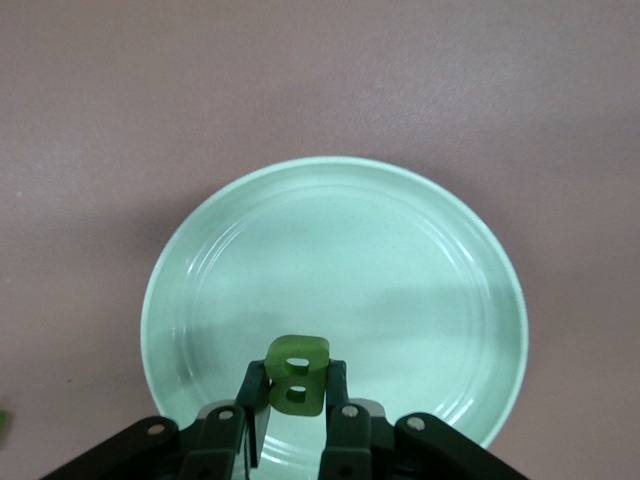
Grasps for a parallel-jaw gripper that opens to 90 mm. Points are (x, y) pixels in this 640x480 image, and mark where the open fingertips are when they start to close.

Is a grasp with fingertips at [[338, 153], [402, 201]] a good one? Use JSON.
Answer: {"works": false, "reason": "too_narrow"}

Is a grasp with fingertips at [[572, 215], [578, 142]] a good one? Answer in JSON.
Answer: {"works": false, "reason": "misses"}

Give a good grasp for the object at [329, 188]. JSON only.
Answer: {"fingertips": [[335, 208], [337, 136]]}

